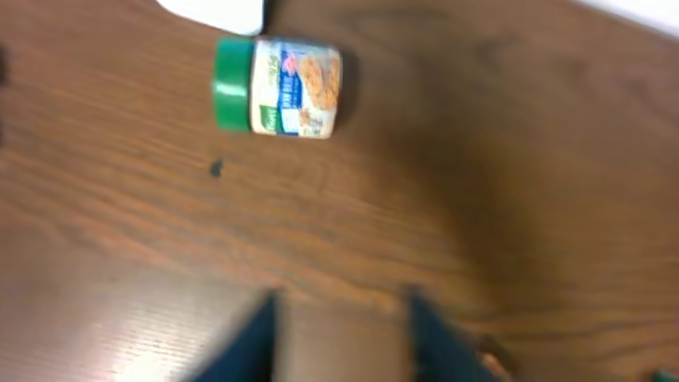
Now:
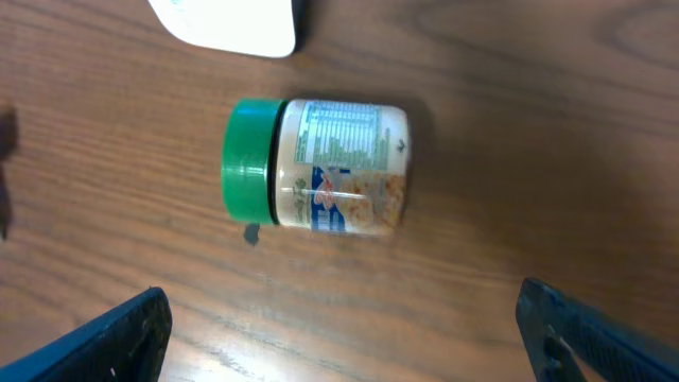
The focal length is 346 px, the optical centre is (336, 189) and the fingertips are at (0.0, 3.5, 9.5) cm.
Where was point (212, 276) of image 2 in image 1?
[181, 198]
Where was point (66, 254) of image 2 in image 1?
[51, 174]
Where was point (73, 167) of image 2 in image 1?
[61, 103]
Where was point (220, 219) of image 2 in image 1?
[190, 156]
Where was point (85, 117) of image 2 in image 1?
[74, 62]
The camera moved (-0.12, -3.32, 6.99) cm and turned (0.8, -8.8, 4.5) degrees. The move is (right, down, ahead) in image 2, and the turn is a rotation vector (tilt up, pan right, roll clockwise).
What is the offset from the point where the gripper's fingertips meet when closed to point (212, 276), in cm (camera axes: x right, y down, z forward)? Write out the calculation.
Match in image 1: (181, 198)
Lens distortion: small
Corrected for the turn = (181, 198) rotated by (-0.8, 8.8, -4.5) degrees = (242, 212)
Shift in y = 212 - 276 = -64 px
Pixels from centre = 212 - 189 = 23 px
Depth = (focal length * move down - pixels from centre * move ahead) / shift = (346 * (-3.32) - 23 * 6.99) / (-64) = (-1148.72 - 160.77) / (-64) = -1309.49 / (-64) = 20.5 cm
Right of the camera = (x - centre x) * depth / focal length = (212 - 336) * 20.5 / 346 = -7.3 cm
Down from the camera = (y - centre y) * depth / focal length = (276 - 189) * 20.5 / 346 = 5.2 cm
Offset = (right, down, depth) - fingertips = (-7.3, 5.2, 20.5) - (0.0, 3.5, 9.5) = (-7.3, 1.7, 11.0) cm
Would closing now pinch that exact spot? no
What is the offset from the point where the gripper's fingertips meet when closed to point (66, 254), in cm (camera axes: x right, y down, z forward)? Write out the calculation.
Match in image 1: (51, 174)
Lens distortion: small
Corrected for the turn = (51, 174) rotated by (-0.8, 8.8, -4.5) degrees = (131, 198)
Shift in x = 131 - 66 = 65 px
Pixels from centre = 131 - 336 = -205 px
Depth = (focal length * move right - pixels from centre * move ahead) / shift = (346 * (-0.12) - (-205) * 6.99) / 65 = (-41.52 - (-1432.95)) / 65 = 1391.43 / 65 = 21.4 cm
Right of the camera ~ -17.0 cm
Down from the camera ~ 4.1 cm
Offset = (right, down, depth) - fingertips = (-17.0, 4.1, 21.4) - (0.0, 3.5, 9.5) = (-17.0, 0.6, 11.9) cm
Would closing now pinch that exact spot? no
